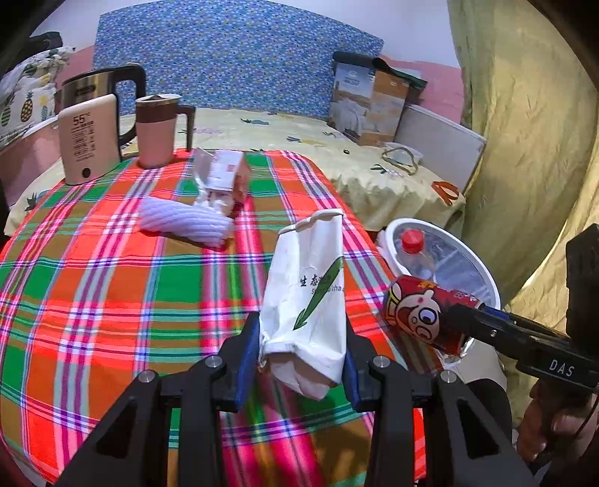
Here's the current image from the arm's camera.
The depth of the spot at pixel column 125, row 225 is 22.5 centimetres.
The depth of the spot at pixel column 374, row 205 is 75.9 centimetres.
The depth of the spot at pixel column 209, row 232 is 22.0 centimetres.
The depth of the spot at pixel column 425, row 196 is 80.6 centimetres.
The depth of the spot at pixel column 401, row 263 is 28.0 centimetres.
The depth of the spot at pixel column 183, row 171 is 34.9 centimetres.
